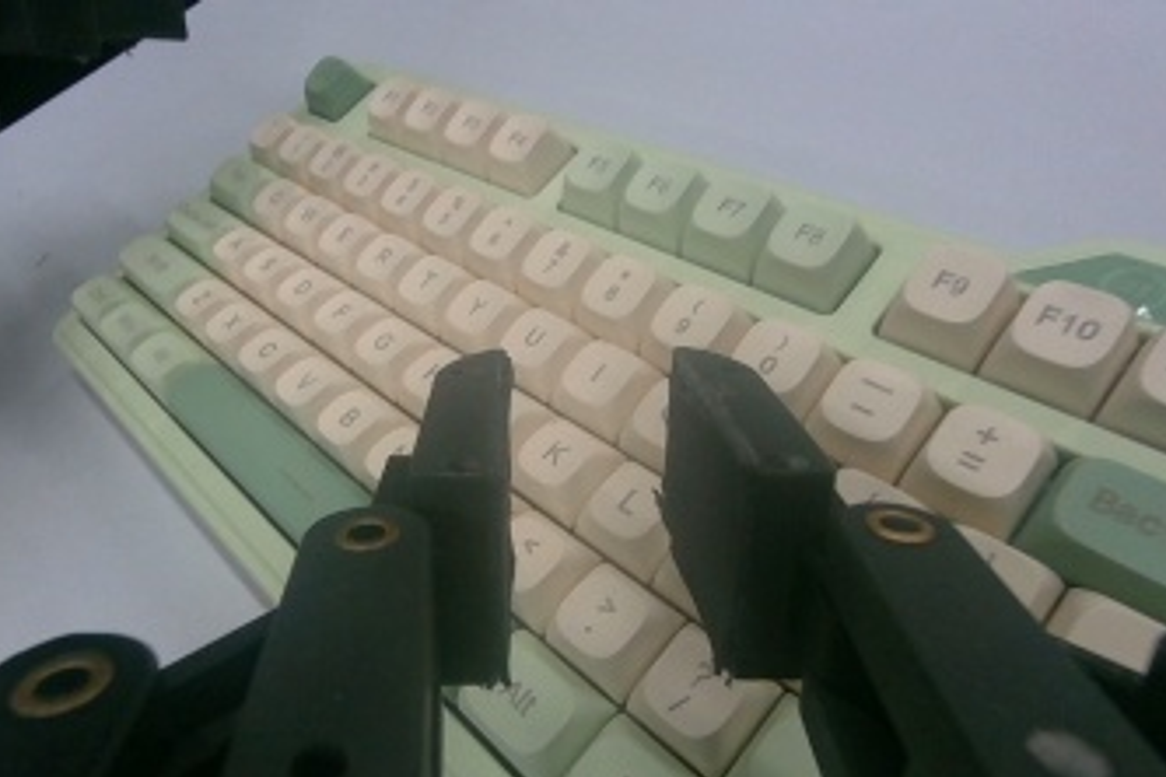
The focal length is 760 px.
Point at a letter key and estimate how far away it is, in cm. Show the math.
Position in the image: (565, 460)
Edges: (534, 499), (584, 436)
Size in pixels = √((584 - 534)² + (499 - 436)²) = 80 px
Real size ≈ 1.5 cm
Distance from the camera = focal length × real size / size in pixels = 760 × 1.5 / 80 = 14.2 cm
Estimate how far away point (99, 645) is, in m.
0.062
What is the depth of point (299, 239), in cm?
21.6
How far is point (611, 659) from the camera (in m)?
0.121
